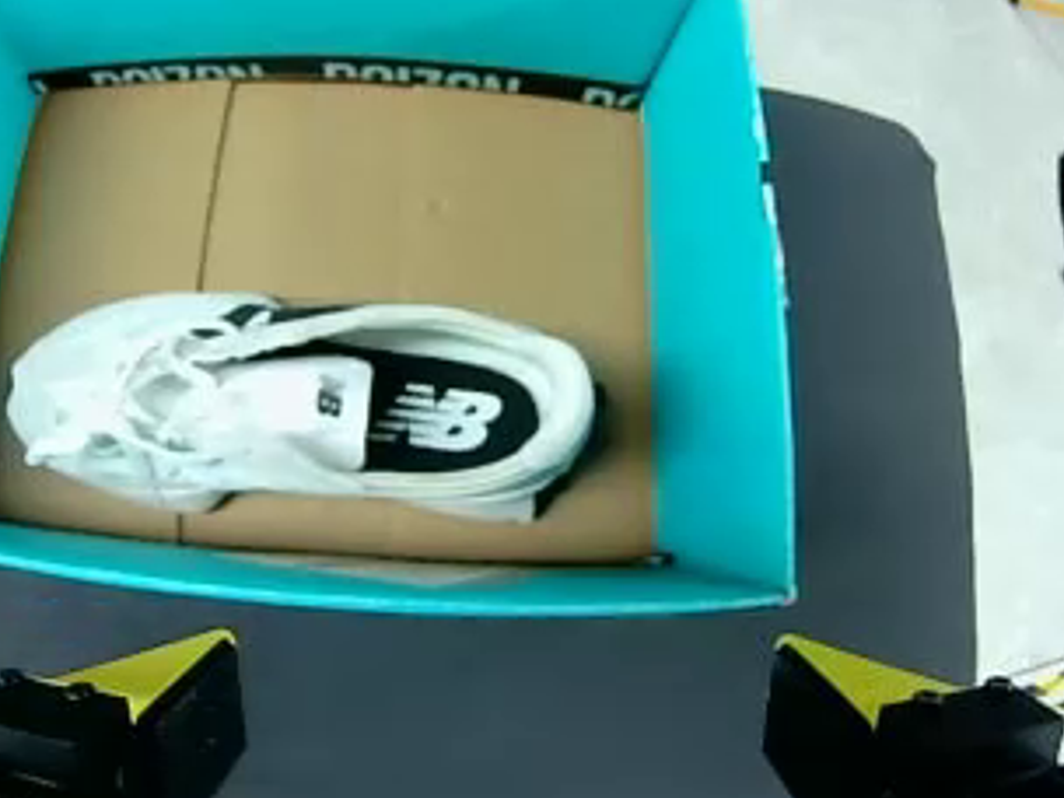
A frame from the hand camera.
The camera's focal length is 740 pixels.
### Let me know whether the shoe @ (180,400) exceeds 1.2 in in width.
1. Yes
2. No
1

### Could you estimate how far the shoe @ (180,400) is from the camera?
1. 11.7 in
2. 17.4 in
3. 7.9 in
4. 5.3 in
1

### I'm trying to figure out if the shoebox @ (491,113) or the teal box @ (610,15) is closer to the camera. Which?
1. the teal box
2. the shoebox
1

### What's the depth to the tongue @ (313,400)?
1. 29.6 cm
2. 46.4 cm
1

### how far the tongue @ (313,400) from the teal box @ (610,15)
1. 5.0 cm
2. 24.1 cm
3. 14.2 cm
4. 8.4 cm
2

